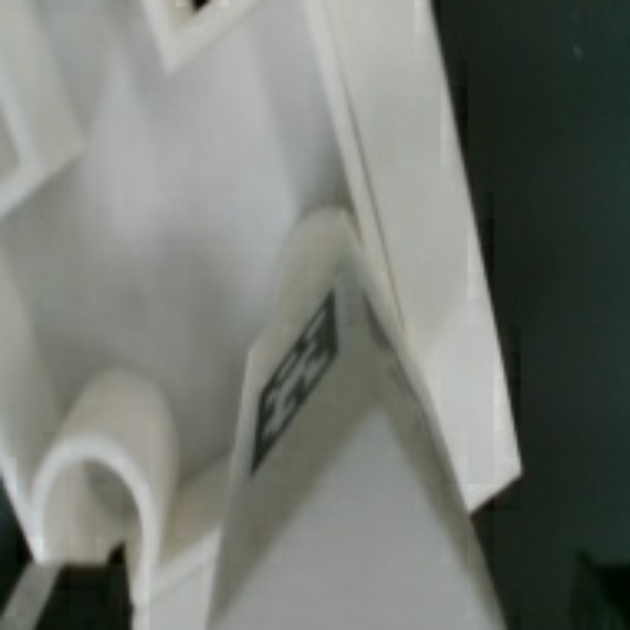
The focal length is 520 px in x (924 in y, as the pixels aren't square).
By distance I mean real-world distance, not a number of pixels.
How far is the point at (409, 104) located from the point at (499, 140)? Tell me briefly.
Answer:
~4.4cm
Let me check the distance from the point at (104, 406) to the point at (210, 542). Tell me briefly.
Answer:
About 3.6cm.
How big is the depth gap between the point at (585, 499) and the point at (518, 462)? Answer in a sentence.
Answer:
It's 3.5cm farther away.
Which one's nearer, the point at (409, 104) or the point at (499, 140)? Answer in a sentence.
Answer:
The point at (409, 104) is closer to the camera.
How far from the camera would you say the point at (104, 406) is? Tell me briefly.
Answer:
Looks like 14.4cm.
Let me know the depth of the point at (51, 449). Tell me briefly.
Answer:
13.6cm from the camera.
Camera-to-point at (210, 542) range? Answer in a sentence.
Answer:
It's 14.0cm away.
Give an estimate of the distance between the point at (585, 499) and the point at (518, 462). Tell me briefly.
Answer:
Estimated: 5.1cm.
